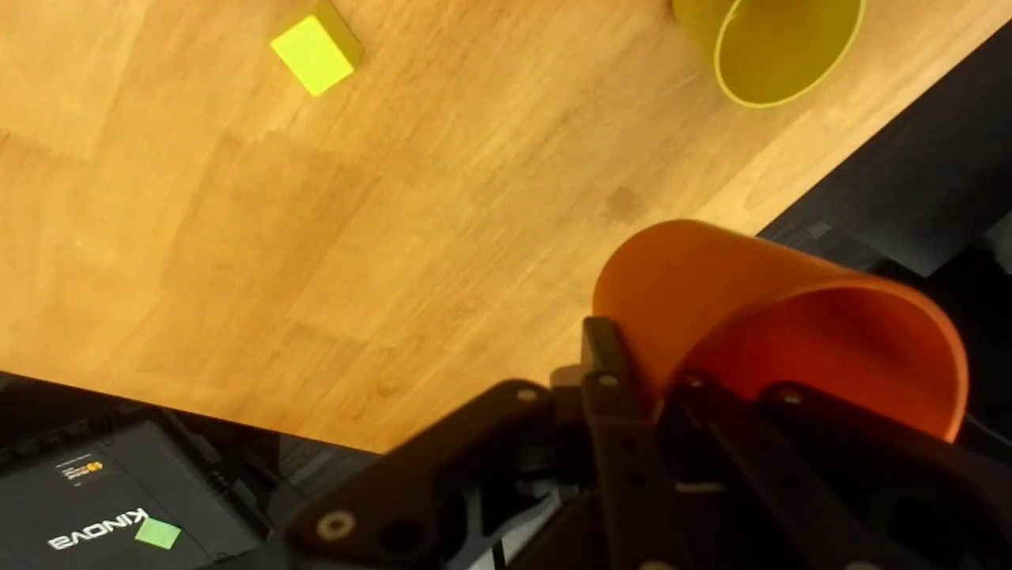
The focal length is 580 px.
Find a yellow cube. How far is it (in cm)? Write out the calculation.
Pixel: (318, 48)
Endpoints: (293, 71), (348, 28)
Size in pixels = sqrt((348 - 293)**2 + (71 - 28)**2) = 70 px
Actual size ~ 3.9 cm
Distance = focal length * actual size / size in pixels = 580 * 3.9 / 70 = 32.3 cm
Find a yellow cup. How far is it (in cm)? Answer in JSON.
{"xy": [775, 42], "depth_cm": 33.2}
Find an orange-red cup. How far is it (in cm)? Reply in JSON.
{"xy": [729, 307], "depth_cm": 12.9}
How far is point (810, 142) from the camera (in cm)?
44.6
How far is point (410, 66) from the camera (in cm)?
34.9
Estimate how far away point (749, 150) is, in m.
0.441
